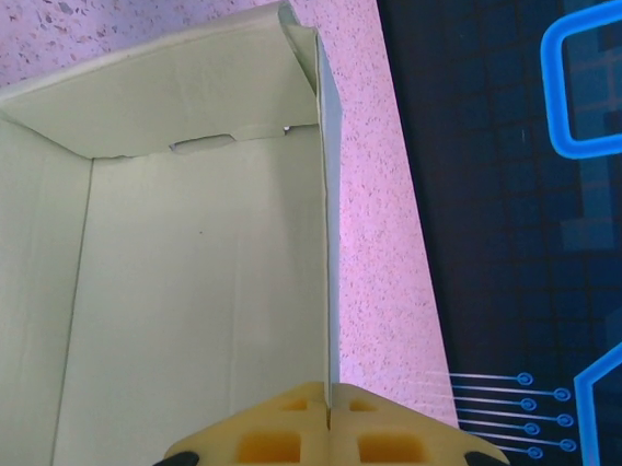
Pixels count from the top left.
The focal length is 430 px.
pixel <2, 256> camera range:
13 centimeters.
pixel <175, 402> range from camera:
13 centimeters.
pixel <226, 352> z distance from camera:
13 centimeters.
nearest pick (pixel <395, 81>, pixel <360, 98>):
Pixel <360, 98>.
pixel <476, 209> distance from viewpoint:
48 centimeters.
